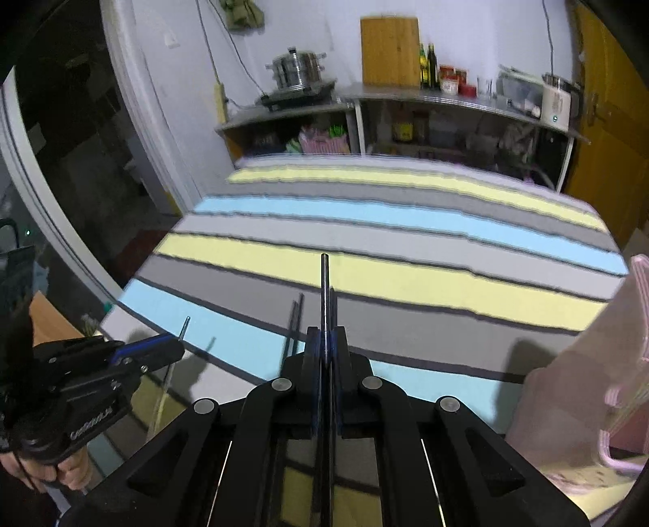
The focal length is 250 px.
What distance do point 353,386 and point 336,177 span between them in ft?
1.194

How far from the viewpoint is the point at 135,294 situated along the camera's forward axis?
285 millimetres

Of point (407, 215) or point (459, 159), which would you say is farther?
point (459, 159)

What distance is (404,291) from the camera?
222 mm

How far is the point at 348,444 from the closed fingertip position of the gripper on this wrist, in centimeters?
8.8

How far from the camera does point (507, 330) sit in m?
0.172

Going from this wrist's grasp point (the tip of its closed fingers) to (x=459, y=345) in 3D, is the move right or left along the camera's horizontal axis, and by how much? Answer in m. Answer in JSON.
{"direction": "right", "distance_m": 0.111}

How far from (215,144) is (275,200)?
1.066 m

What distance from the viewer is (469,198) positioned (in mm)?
300

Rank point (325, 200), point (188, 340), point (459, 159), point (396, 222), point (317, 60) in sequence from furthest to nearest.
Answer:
point (459, 159) → point (317, 60) → point (325, 200) → point (396, 222) → point (188, 340)

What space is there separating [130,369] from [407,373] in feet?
0.638

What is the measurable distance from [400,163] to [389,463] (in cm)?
43.5

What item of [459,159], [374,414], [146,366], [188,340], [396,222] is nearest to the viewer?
[374,414]

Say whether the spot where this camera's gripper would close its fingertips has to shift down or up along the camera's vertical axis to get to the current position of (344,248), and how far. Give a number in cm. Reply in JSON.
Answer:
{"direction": "up", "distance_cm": 6.2}

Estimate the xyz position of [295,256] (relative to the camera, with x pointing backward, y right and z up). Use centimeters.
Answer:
(-27.9, -3.0, 1.7)

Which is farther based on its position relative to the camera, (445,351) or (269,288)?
(269,288)

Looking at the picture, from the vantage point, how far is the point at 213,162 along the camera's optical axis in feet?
3.824

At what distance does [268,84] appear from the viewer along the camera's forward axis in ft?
4.032

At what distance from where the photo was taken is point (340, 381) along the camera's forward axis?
8.1 centimetres

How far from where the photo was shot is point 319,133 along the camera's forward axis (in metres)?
1.039

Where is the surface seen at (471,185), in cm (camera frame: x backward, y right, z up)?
(-32.4, 23.3, 13.5)

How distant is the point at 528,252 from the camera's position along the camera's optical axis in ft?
0.726

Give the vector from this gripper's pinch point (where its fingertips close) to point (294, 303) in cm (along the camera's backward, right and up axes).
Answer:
(-10.7, -2.8, 0.6)

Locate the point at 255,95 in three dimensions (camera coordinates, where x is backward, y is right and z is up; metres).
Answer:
(-1.259, -0.427, 1.117)

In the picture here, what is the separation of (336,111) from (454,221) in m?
0.930

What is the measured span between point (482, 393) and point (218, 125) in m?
1.443

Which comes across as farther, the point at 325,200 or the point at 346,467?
the point at 325,200
